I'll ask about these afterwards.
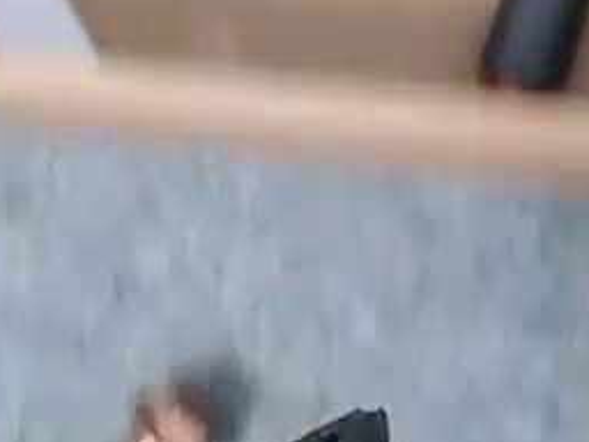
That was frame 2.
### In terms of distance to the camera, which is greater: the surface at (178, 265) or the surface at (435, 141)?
the surface at (178, 265)

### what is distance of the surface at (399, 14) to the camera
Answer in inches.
8.5 in

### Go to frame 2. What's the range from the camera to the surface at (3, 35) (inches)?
9.0 in

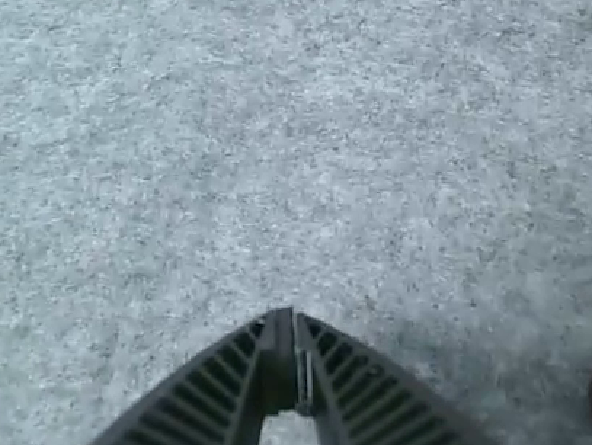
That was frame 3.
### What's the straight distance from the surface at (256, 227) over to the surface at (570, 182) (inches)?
3.9 in

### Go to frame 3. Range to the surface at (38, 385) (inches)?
7.5 in

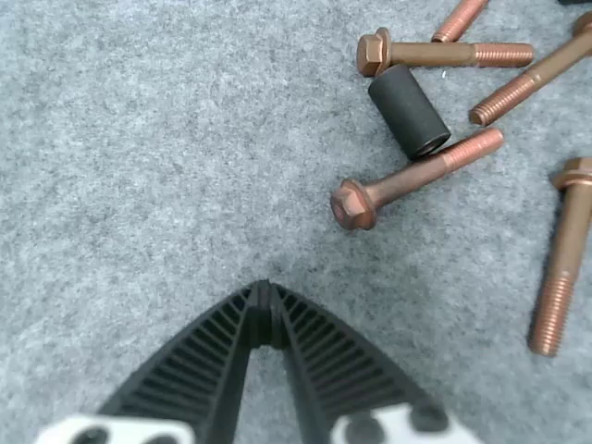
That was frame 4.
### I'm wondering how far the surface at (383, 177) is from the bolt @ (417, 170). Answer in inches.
0.6 in

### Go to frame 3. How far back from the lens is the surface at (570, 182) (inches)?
8.0 in

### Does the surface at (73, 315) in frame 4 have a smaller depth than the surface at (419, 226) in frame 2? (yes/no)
yes

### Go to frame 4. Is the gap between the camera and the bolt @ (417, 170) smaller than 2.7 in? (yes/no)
no

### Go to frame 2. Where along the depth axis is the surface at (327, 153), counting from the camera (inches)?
8.0 in

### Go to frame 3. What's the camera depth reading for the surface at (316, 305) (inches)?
7.6 in

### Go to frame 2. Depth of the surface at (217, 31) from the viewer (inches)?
8.7 in

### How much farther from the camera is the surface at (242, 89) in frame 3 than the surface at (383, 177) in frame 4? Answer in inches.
2.7 in

